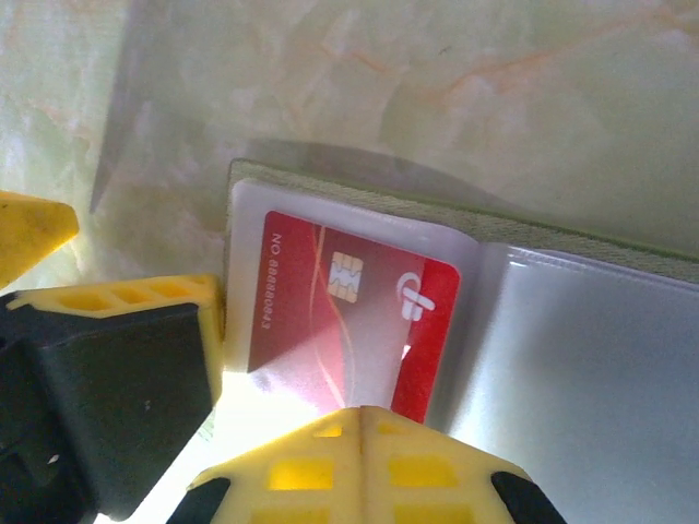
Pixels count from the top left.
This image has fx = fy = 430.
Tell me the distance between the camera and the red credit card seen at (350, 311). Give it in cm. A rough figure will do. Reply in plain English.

The distance from the camera to the red credit card seen at (350, 311) comes out to 11 cm.

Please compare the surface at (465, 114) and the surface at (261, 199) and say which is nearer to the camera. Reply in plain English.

Of the surface at (465, 114) and the surface at (261, 199), the lower depth value goes to the surface at (465, 114).

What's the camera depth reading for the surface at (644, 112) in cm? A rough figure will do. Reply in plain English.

The distance between the lens and the surface at (644, 112) is 8 cm.

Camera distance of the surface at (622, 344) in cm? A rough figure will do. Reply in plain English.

The surface at (622, 344) has a depth from the camera of 8 cm.

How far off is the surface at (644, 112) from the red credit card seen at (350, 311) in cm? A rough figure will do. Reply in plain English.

Taking depth into account, the red credit card seen at (350, 311) and the surface at (644, 112) are 8 cm apart.

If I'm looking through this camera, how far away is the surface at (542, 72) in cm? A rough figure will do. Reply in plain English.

Relative to the camera, the surface at (542, 72) sits at a depth of 9 cm.

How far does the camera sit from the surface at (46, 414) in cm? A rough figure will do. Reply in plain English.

In camera coordinates, the surface at (46, 414) has a depth of 9 cm.

